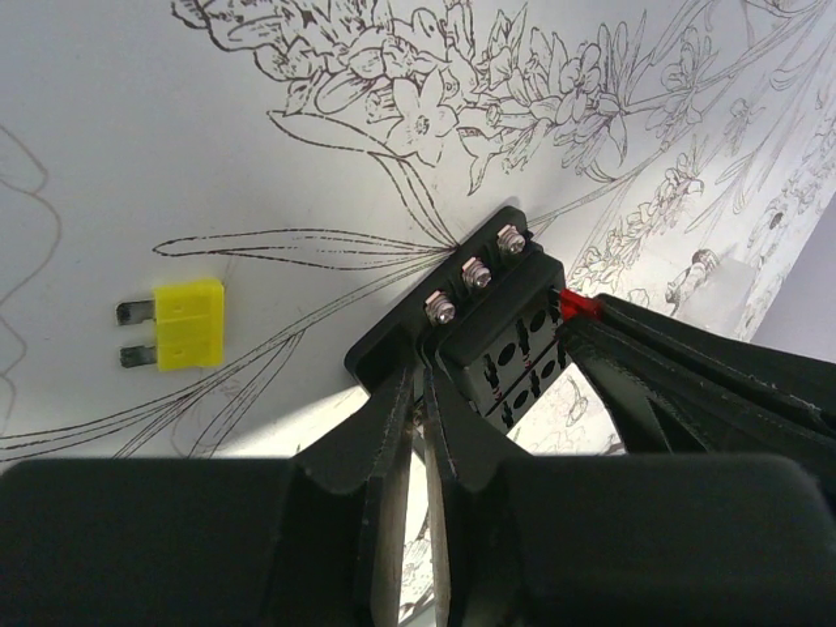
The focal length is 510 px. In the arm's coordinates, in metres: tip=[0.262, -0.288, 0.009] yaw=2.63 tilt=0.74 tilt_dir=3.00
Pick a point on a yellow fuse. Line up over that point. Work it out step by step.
Yellow fuse: pixel (187, 312)
Where the gripper would land: (397, 376)
Gap right in the picture ≈ -0.048 m
Gap up in the picture ≈ 0.045 m
Picture right, in the arm's axes = (cos(yaw), sin(yaw)) = (cos(2.63), sin(2.63)) = (-0.872, 0.490)
Picture up, in the arm's axes = (-sin(yaw), cos(yaw)) = (-0.490, -0.872)
Move = gap right × picture right + gap up × picture up = -0.048 × (-0.872, 0.490) + 0.045 × (-0.490, -0.872) = (0.020, -0.063) m
Goal = tip + move = (0.262, -0.288) + (0.020, -0.063) = (0.282, -0.351) m
Distance to move = √(0.020² + (-0.063)²) = 0.066 m
Lined up to begin with (within 0.02 m)? 0.066 ≥ 0.02, so no
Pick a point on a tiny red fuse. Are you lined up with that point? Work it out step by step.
Tiny red fuse: pixel (572, 303)
Where the gripper would land: (397, 376)
Gap right in the picture ≈ 0.053 m
Gap up in the picture ≈ 0.014 m
Picture right, in the arm's axes = (cos(yaw), sin(yaw)) = (cos(2.63), sin(2.63)) = (-0.872, 0.490)
Picture up, in the arm's axes = (-sin(yaw), cos(yaw)) = (-0.490, -0.872)
Move = gap right × picture right + gap up × picture up = 0.053 × (-0.872, 0.490) + 0.014 × (-0.490, -0.872) = (-0.053, 0.014) m
Goal = tip + move = (0.262, -0.288) + (-0.053, 0.014) = (0.209, -0.274) m
Distance to move = √((-0.053)² + 0.014²) = 0.055 m
Lined up (within 0.02 m)? 0.055 ≥ 0.02, so no
